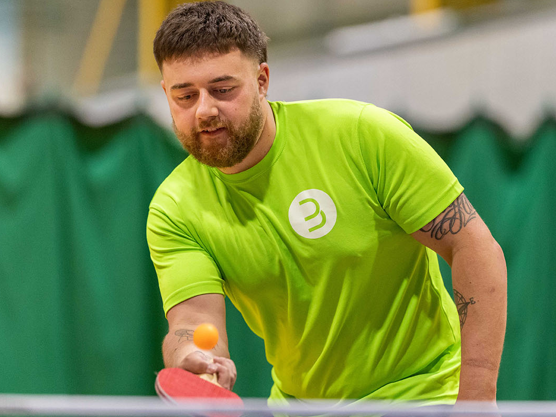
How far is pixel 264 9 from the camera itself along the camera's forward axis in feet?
43.9

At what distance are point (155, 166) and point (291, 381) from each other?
4171mm

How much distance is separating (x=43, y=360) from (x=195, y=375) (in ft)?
16.1

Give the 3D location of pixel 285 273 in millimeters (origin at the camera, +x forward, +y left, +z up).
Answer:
(5336, -20, -170)

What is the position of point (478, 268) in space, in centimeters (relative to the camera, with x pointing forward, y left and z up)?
(502, -49, -15)

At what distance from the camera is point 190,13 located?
201 inches

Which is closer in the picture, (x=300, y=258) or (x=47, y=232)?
(x=300, y=258)

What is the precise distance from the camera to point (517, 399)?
1050cm

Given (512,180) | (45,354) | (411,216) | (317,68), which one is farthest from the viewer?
(317,68)

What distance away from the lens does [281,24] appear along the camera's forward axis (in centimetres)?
1353

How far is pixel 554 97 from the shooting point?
446 inches

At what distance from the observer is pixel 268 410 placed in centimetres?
379

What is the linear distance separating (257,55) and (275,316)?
749 mm

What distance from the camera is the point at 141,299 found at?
31.1ft

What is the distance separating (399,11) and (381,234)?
25.0 feet

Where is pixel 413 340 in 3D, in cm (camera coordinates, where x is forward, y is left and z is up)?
(547, -36, -35)

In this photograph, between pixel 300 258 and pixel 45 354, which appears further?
pixel 45 354

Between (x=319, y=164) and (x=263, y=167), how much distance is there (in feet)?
0.51

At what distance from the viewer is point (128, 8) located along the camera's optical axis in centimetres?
1072

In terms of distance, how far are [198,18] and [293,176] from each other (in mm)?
586

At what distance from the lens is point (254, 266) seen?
5.35m

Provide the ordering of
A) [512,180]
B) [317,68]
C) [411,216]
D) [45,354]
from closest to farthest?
[411,216] → [45,354] → [512,180] → [317,68]

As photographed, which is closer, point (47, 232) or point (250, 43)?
point (250, 43)
